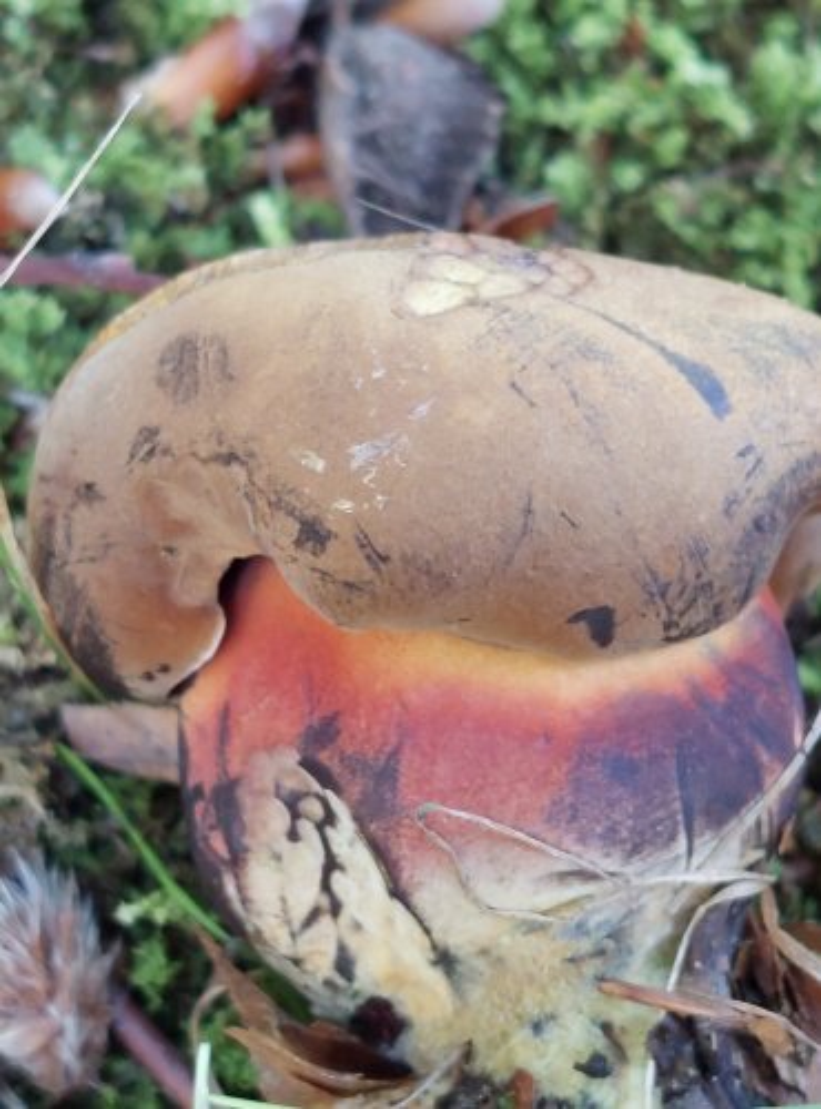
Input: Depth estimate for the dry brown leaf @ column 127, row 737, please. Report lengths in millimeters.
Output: 240
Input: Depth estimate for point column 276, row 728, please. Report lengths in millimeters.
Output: 205
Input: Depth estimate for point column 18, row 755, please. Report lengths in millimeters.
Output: 241
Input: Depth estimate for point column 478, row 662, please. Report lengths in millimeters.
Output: 200
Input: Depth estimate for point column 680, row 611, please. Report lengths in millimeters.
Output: 188
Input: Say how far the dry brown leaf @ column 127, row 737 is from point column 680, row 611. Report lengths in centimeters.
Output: 8.1
